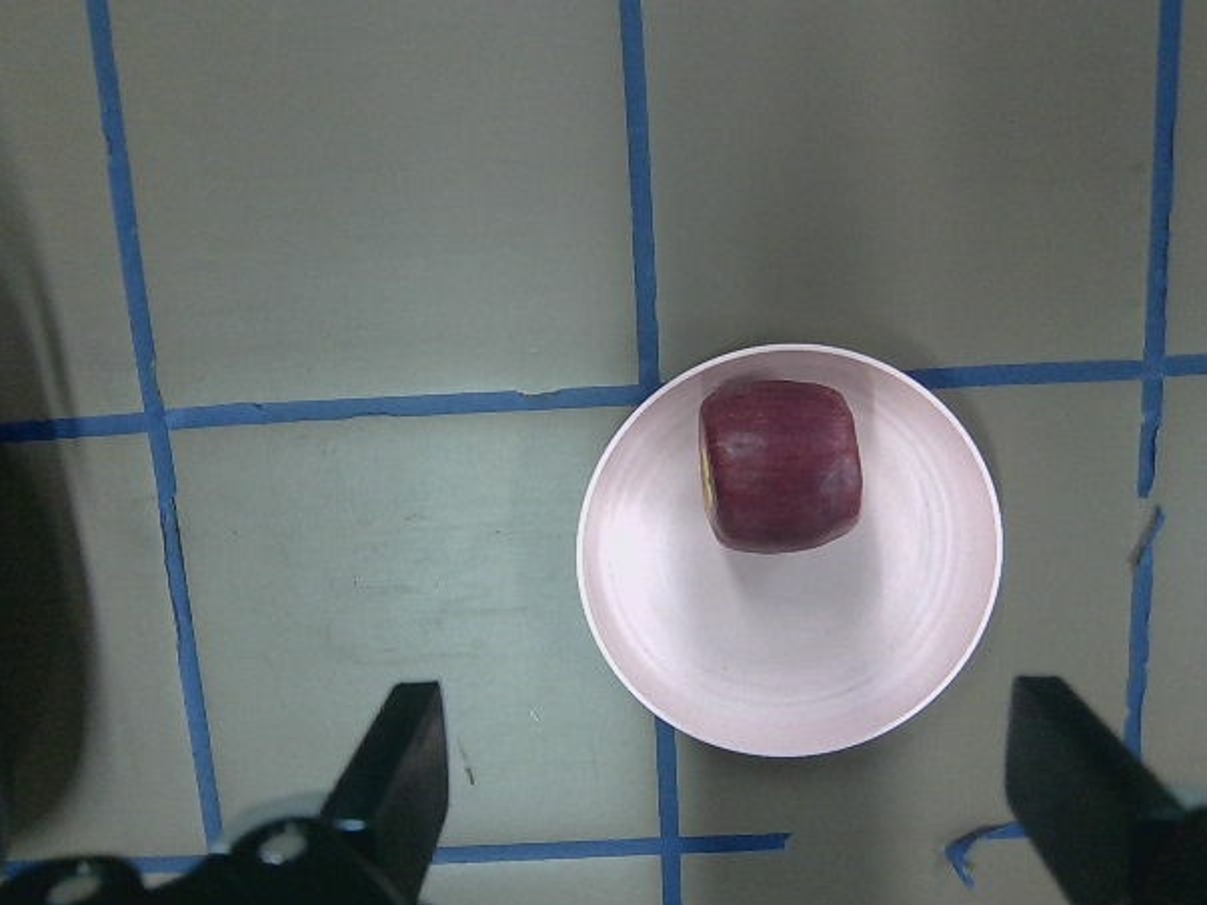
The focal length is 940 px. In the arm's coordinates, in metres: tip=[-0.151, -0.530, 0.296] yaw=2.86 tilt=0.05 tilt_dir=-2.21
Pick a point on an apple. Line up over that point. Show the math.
Apple: pixel (775, 439)
Spot straight below the gripper: (685, 459)
Offset right in the picture ≈ 0.036 m
Offset up in the picture ≈ 0.016 m
Picture right, in the arm's axes = (cos(yaw), sin(yaw)) = (cos(2.86), sin(2.86)) = (-0.961, 0.278)
Picture up, in the arm's axes = (-sin(yaw), cos(yaw)) = (-0.278, -0.961)
Move = offset right * picture right + offset up * picture up = 0.036 * (-0.961, 0.278) + 0.016 * (-0.278, -0.961) = (-0.039, -0.005) m
Goal = tip + move = (-0.151, -0.530) + (-0.039, -0.005) = (-0.190, -0.535) m
Length of the move = sqrt((-0.039)^2 + (-0.005)^2) = 0.039 m
Lined up already (within 0.02 m)? 0.039 >= 0.02, so no
